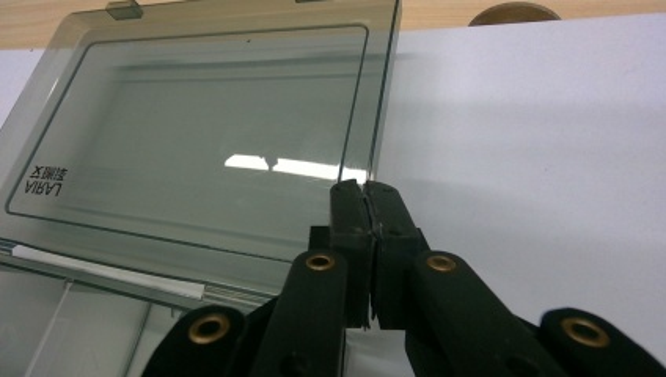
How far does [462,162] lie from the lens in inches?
5.60

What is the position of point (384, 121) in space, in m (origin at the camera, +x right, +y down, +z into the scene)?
(0.024, -0.031, 0.159)

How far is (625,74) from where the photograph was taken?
0.450 ft

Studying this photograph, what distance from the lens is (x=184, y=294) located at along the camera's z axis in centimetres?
9.1

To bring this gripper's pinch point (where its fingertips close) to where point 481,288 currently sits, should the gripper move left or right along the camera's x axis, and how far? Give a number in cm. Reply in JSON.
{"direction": "right", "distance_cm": 1.9}

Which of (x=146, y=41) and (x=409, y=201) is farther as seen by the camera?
(x=146, y=41)

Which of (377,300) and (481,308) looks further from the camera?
(377,300)

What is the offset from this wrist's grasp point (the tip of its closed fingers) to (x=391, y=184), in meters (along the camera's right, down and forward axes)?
(0.017, -0.008, 0.035)

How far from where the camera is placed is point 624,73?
0.451ft

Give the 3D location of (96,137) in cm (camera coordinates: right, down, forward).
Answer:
(-14.5, -3.1, 20.9)

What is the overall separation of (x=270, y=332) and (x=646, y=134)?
0.503ft

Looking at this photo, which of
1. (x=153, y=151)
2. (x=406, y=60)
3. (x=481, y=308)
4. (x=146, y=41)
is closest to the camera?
(x=481, y=308)

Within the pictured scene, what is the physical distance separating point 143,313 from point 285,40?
0.525 feet

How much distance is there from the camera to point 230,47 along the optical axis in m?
0.208

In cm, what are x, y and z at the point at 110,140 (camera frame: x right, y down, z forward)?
(-13.4, -2.8, 20.5)

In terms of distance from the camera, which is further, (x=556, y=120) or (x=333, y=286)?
(x=556, y=120)

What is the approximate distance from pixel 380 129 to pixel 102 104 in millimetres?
182

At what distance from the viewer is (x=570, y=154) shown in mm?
131

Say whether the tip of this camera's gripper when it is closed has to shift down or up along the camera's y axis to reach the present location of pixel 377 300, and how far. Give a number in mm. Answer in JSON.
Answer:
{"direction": "down", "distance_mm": 19}

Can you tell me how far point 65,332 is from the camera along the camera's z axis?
121mm

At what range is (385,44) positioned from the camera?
175 millimetres

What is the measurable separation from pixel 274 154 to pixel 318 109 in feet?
0.104

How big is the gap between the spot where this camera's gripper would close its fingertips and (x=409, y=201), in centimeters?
3.8

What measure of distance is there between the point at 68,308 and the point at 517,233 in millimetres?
165

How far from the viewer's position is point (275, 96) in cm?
18.3

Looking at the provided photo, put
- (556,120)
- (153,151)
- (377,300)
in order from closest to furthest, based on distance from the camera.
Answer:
(377,300), (556,120), (153,151)

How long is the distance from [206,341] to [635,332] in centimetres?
12.9
